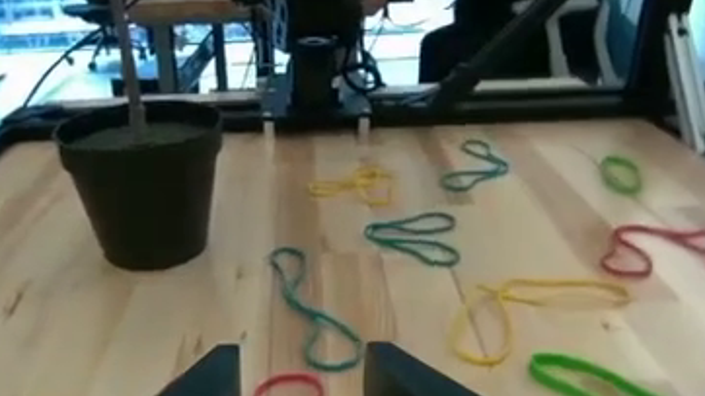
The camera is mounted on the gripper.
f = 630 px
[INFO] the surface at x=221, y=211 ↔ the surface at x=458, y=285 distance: 22 cm.
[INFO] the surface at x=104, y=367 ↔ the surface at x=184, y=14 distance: 182 cm.
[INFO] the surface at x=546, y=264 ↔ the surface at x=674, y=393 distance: 14 cm.
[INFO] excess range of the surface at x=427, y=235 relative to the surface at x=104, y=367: 16 cm.
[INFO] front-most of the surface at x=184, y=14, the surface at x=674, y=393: The surface at x=674, y=393.
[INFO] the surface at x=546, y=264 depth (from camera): 46 cm.
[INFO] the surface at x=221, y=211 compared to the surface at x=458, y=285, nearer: The surface at x=458, y=285.
